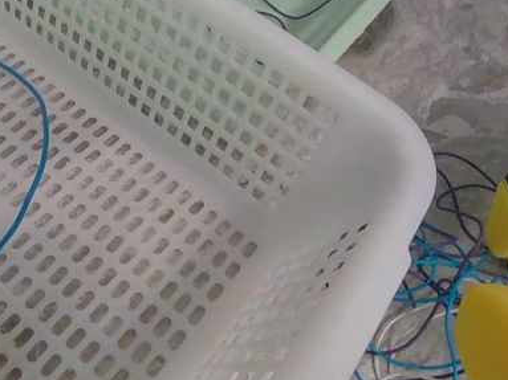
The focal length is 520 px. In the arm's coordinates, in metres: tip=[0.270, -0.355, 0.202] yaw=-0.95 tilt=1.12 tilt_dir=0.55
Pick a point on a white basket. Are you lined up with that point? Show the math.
White basket: at (196, 277)
Spot straight below the gripper: below the image
Error right in the image ~ 0.023 m
Error up in the image ~ 0.076 m
Image right, in the arm's axes = (cos(yaw), sin(yaw)) = (cos(-0.95), sin(-0.95)) = (0.582, -0.813)
Image up, in the arm's axes = (-sin(yaw), cos(yaw)) = (0.813, 0.582)
Move = error right * image right + error up * image up = 0.023 * (0.582, -0.813) + 0.076 * (0.813, 0.582) = (0.075, 0.026) m
Target = tip + move = (0.270, -0.355) + (0.075, 0.026) = (0.345, -0.329) m
Length of the move = sqrt(0.075**2 + 0.026**2) = 0.079 m
Lined up (within 0.02 m)? 0.079 >= 0.02, so no
